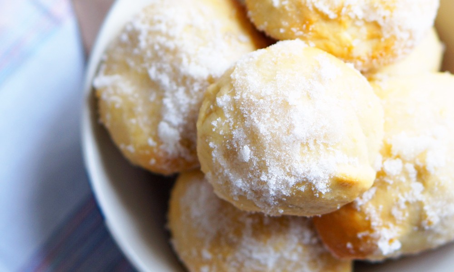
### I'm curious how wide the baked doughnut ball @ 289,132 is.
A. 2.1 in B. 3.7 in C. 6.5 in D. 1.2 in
A. 2.1 in

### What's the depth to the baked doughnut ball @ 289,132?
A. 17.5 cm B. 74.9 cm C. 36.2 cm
A. 17.5 cm

